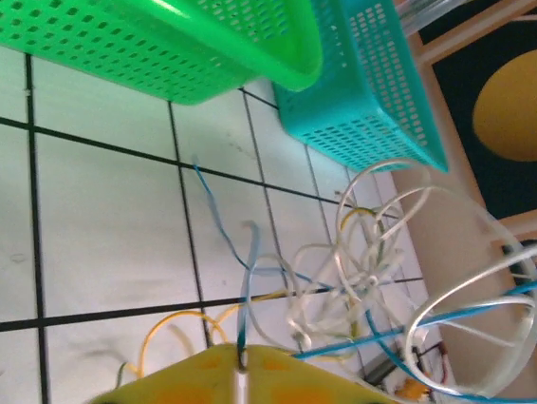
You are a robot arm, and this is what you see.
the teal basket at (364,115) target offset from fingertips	11.5 centimetres right, then 1.3 centimetres up, then 27.7 centimetres forward
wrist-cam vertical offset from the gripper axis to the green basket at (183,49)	6.8 centimetres up
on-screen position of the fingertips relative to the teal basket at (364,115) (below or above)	below
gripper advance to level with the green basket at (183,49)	15.4 centimetres
